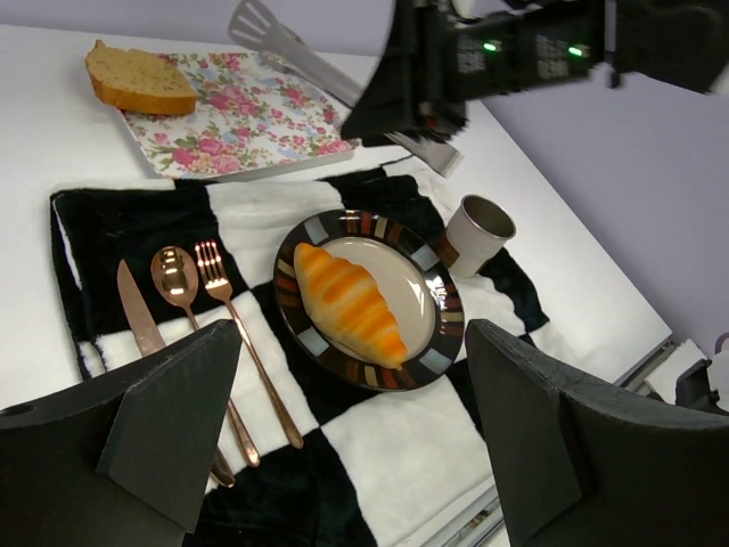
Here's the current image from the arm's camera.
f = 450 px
| the cup located at (480,228) L/R of the gripper | right |
| gripper advance needed to reach the cup located at (480,228) | 11 inches |
